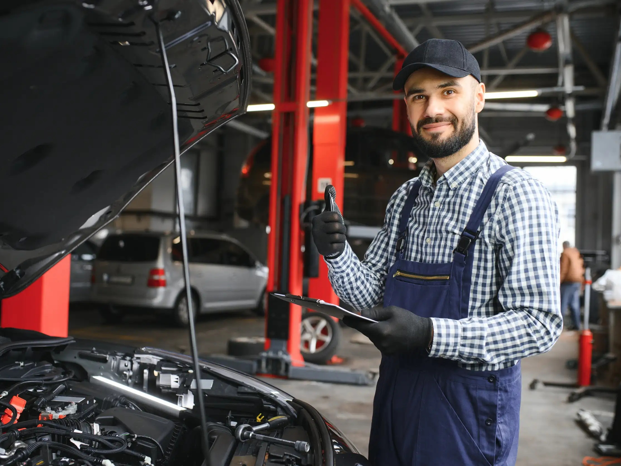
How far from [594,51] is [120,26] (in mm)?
13590

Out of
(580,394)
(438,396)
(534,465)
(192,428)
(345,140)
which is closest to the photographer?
(438,396)

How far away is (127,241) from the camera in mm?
7790

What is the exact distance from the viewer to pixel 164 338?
714 cm

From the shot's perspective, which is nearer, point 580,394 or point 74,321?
point 580,394

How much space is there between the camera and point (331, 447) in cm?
148

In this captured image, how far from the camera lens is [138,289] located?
24.8ft

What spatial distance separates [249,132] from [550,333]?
14926 millimetres

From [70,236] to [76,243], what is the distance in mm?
58

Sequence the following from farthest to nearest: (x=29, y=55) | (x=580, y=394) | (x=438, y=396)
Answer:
(x=580, y=394) > (x=438, y=396) > (x=29, y=55)

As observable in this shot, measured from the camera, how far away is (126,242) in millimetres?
7786

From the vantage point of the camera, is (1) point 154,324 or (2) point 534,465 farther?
(1) point 154,324

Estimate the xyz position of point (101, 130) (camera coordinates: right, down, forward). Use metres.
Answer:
(-0.54, -0.26, 1.42)

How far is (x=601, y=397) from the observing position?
5.05 meters

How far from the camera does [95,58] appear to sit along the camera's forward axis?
1.18 meters

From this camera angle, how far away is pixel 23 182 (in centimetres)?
150

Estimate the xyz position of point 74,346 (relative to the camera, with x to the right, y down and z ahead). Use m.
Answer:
(-0.85, 0.41, 2.00)

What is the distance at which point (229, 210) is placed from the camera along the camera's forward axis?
722 inches

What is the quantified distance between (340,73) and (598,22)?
7360mm

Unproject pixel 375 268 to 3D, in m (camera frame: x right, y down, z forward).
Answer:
(0.21, 0.11, 1.77)

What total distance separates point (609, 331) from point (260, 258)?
489 inches

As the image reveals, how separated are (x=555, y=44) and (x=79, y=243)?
471 inches

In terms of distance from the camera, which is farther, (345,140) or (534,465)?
(345,140)
